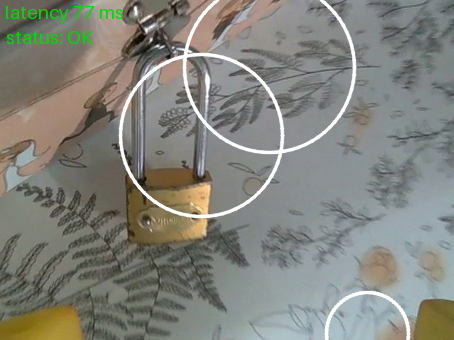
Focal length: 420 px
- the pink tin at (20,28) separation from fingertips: 3.1in
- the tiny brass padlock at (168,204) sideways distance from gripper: Left by 1.1in
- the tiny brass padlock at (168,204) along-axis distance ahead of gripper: 2.3in
